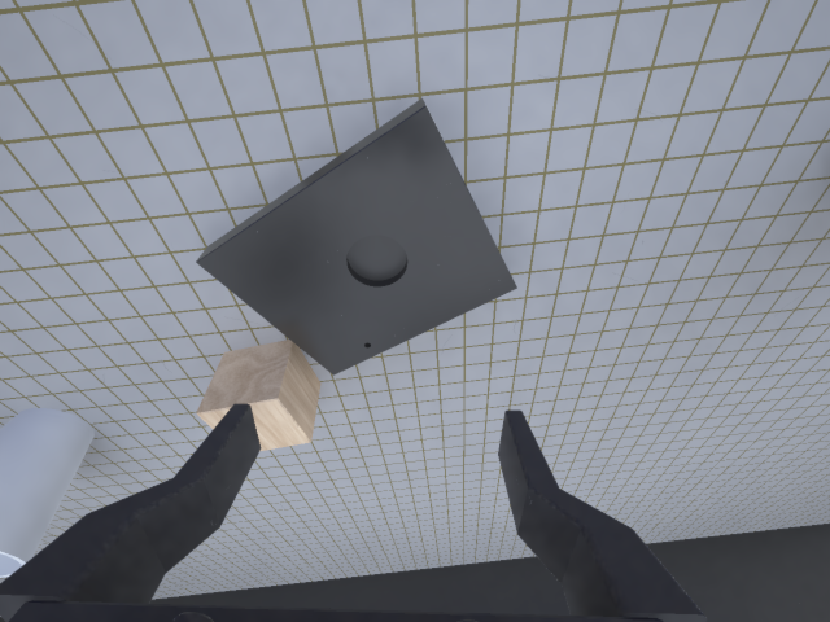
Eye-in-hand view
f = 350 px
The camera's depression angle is 50 deg.
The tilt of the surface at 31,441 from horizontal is 83 deg.
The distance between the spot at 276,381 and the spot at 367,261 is 9.3 cm.
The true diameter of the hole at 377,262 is 3.2 cm.
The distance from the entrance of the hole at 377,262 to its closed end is 0.6 cm.
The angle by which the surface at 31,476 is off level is 83 deg.
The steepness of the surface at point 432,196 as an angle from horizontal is 0 deg.
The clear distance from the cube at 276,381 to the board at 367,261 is 1.0 cm.
